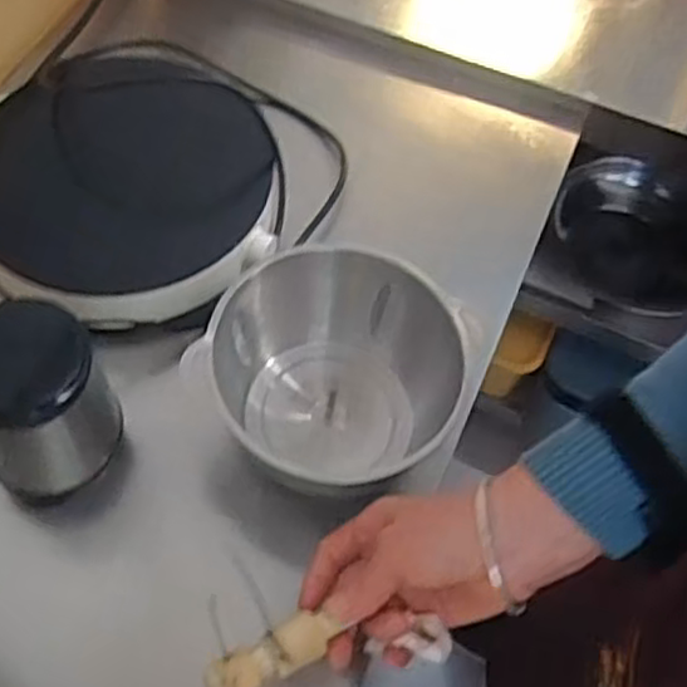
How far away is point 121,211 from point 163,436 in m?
0.21

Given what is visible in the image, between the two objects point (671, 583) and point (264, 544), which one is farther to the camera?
point (264, 544)

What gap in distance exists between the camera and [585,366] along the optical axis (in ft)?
3.83

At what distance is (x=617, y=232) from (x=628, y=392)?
78.2 centimetres

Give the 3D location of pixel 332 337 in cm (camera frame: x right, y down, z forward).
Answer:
(-1.0, -0.6, 66.0)

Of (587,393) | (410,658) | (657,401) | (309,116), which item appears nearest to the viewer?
(657,401)

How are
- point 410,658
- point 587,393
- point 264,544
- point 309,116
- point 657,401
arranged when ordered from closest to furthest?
point 657,401, point 410,658, point 264,544, point 309,116, point 587,393

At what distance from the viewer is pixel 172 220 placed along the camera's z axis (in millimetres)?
734

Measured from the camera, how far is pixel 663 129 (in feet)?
2.65

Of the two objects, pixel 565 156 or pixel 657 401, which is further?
pixel 565 156

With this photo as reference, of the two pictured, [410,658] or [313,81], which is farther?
[313,81]

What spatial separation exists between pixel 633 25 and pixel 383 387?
0.48 metres

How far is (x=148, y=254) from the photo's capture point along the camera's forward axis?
2.445ft

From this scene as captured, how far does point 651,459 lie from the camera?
0.44 meters

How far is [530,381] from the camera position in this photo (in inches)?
48.03

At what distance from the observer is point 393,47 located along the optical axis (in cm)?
83.7

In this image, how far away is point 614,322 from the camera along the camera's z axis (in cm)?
112.2

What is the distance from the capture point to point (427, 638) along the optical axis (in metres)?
0.50

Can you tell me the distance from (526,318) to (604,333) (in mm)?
101

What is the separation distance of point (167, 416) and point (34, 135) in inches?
10.48

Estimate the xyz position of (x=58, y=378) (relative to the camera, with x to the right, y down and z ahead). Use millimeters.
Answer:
(-178, 22, 507)

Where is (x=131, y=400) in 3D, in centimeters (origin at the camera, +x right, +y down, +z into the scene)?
(-17.6, 4.6, 67.8)

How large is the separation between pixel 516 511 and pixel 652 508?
2.60 inches
